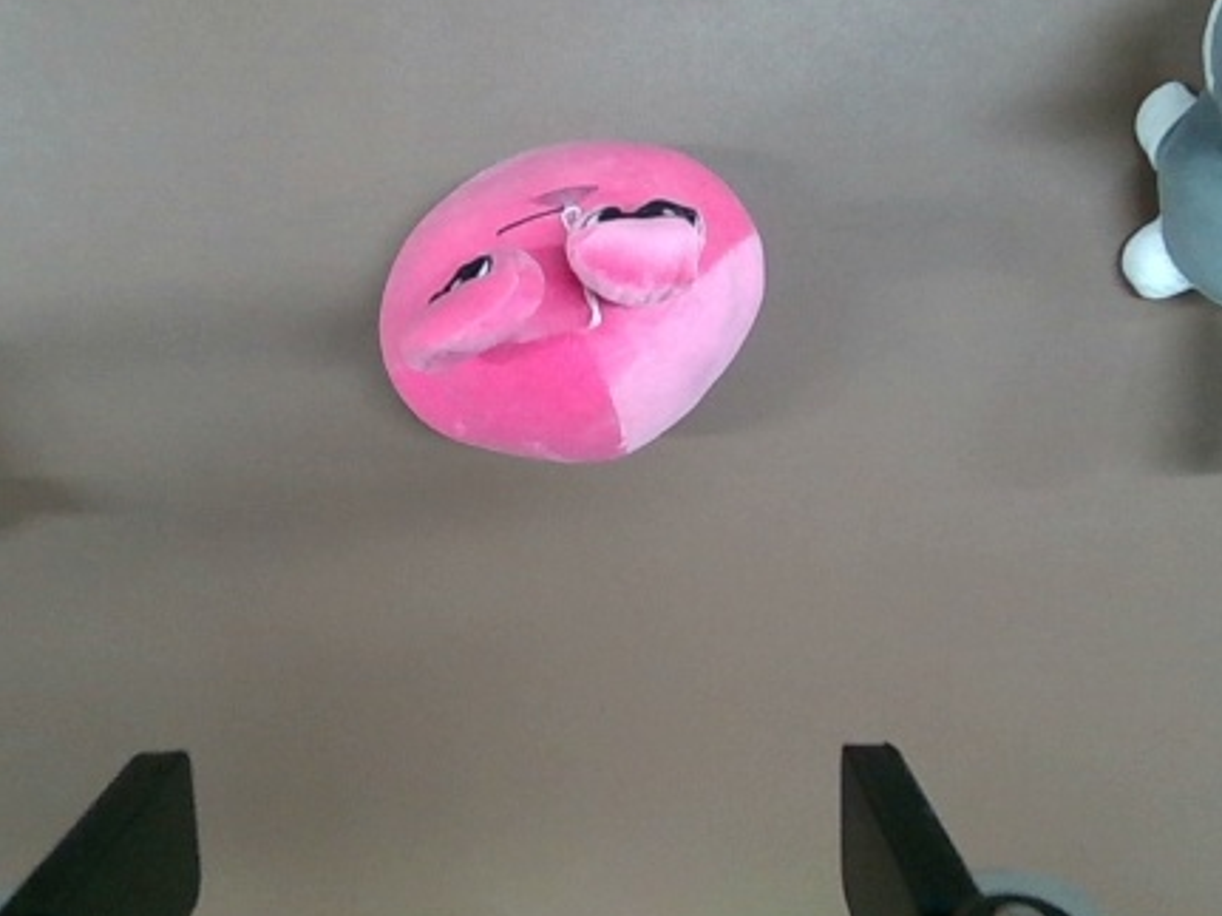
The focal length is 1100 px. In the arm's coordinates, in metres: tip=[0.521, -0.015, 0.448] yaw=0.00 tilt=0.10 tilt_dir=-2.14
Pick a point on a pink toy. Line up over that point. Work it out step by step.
Pink toy: pixel (574, 307)
Where the gripper would land: (600, 364)
Gap right in the image ≈ -0.010 m
Gap up in the image ≈ 0.026 m
Image right, in the arm's axes = (cos(yaw), sin(yaw)) = (cos(0.00), sin(0.00)) = (1.000, 0.000)
Image up, in the arm's axes = (-sin(yaw), cos(yaw)) = (0.000, 1.000)
Move = gap right × image right + gap up × image up = -0.010 × (1.000, 0.000) + 0.026 × (0.000, 1.000) = (-0.010, 0.026) m
Goal = tip + move = (0.521, -0.015) + (-0.010, 0.026) = (0.511, 0.011) m
Distance to move = √((-0.010)² + 0.026²) = 0.028 m
Lined up to begin with (within 0.02 m)? 0.028 ≥ 0.02, so no
